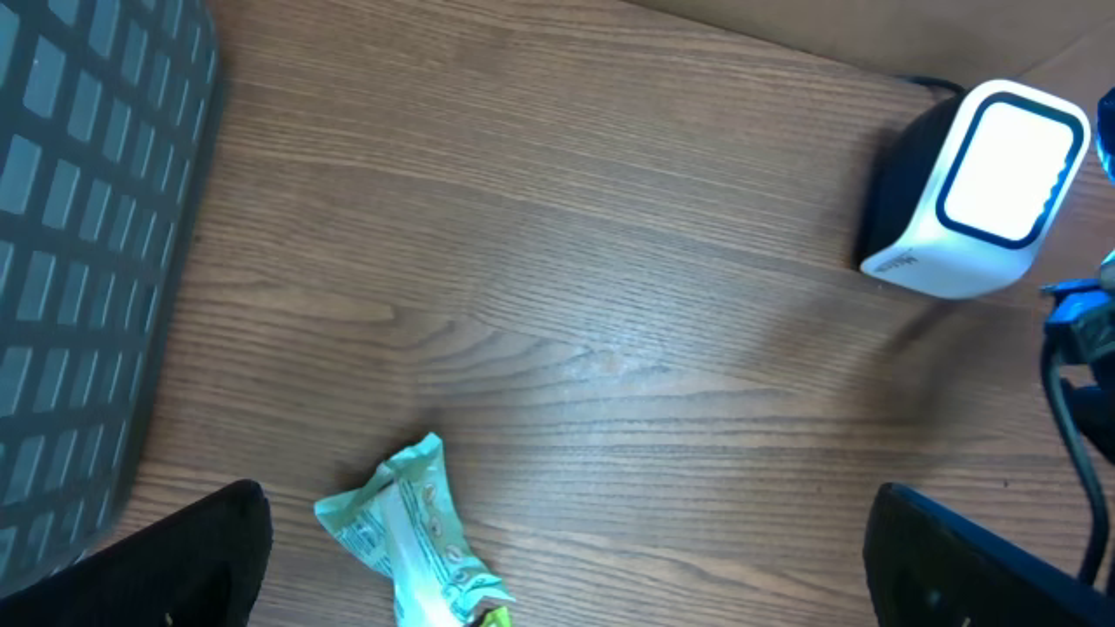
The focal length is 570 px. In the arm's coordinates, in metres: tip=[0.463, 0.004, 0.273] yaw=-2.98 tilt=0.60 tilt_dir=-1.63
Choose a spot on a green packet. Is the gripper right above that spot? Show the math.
Green packet: pixel (392, 521)
Spot straight below the gripper: (494, 420)
Gap right in the picture ≈ -0.056 m
Gap up in the picture ≈ -0.054 m
Picture right, in the arm's axes = (cos(yaw), sin(yaw)) = (cos(-2.98), sin(-2.98)) = (-0.987, -0.161)
Picture up, in the arm's axes = (-sin(yaw), cos(yaw)) = (0.161, -0.987)
Move = gap right × picture right + gap up × picture up = -0.056 × (-0.987, -0.161) + (-0.054) × (0.161, -0.987) = (0.047, 0.062) m
Goal = tip + move = (0.463, 0.004) + (0.047, 0.062) = (0.510, 0.066) m
Length of the move = √(0.047² + 0.062²) = 0.078 m
Lined up (within 0.02 m)? 0.078 ≥ 0.02, so no
